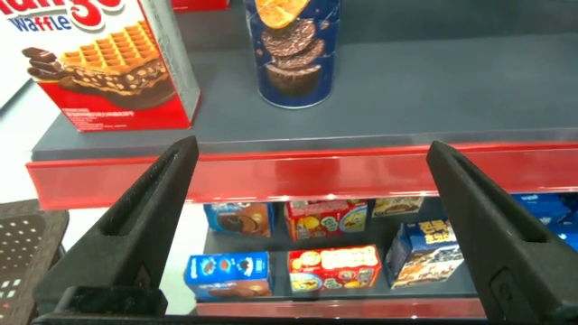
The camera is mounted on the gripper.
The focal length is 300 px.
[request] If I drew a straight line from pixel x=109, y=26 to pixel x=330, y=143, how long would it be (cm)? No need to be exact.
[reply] Somewhere around 16 cm.
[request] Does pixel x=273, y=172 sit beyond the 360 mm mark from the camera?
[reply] No
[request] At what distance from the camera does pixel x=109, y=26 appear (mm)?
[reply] About 178 mm from the camera.
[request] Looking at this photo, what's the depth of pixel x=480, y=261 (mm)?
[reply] That's 91 mm.
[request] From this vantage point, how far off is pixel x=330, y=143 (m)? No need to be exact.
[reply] I'd say 0.22 m.
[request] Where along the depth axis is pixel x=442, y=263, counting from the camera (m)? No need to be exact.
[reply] Pixel x=442, y=263 sits about 0.46 m away.
